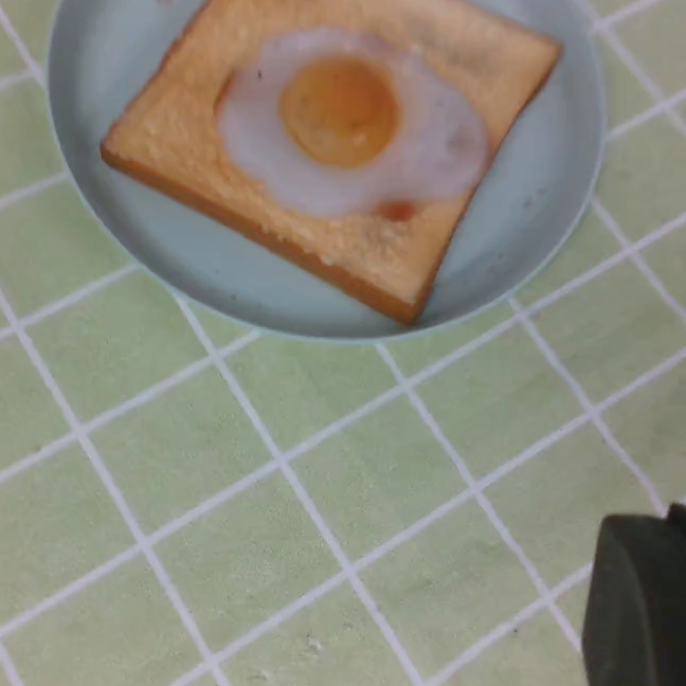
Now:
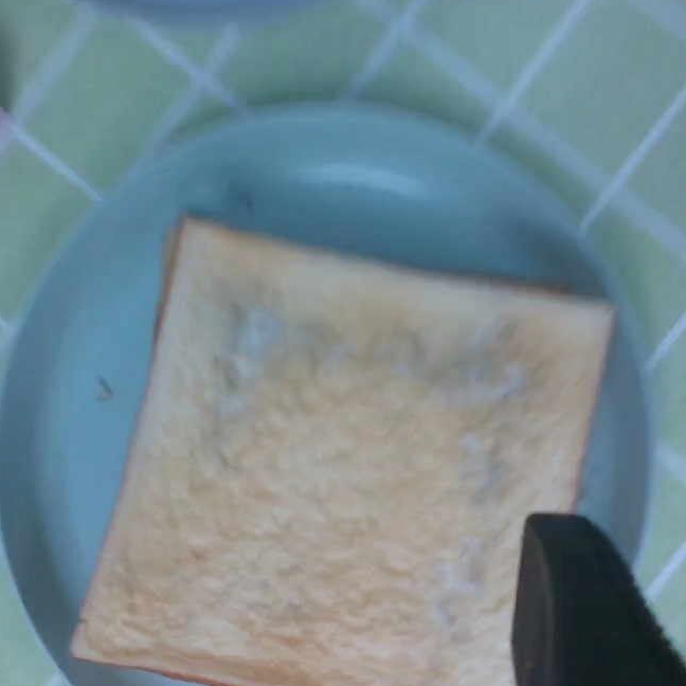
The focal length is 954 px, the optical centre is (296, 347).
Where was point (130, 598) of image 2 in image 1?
[140, 130]
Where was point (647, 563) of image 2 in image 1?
[551, 279]
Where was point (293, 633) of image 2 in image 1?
[266, 202]
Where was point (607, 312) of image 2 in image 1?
[598, 50]
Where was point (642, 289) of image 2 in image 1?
[616, 85]
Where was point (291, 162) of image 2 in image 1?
out of view
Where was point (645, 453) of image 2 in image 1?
[581, 189]
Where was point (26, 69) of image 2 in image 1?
out of view
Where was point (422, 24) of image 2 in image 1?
out of view
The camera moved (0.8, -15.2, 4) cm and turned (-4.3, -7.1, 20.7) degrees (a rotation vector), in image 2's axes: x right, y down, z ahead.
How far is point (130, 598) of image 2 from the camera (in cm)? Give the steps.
In image 1: (140, 130)
Lens distortion: small
Corrected for the turn = (140, 130) rotated by (4.3, 7.1, -20.7) degrees = (176, 108)
Disparity in y = 108 − 598 = -490 px
Pixels from centre = 108 − 347 = -239 px
Depth = (focal length × move down − pixels from centre × move ahead) ÷ disparity = (954 × (-15.2) − (-239) × 4) ÷ (-490) = (-14500.8 − (-956)) ÷ (-490) = -13544.8 ÷ (-490) = 27.6 cm
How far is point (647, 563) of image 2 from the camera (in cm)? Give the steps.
In image 1: (551, 279)
Lens distortion: small
Corrected for the turn = (551, 279) rotated by (4.3, 7.1, -20.7) degrees = (627, 91)
Disparity in y = 91 − 563 = -472 px
Pixels from centre = 91 − 347 = -256 px
Depth = (focal length × move down − pixels from centre × move ahead) ÷ disparity = (954 × (-15.2) − (-256) × 4) ÷ (-472) = (-14500.8 − (-1024)) ÷ (-472) = -13476.8 ÷ (-472) = 28.6 cm
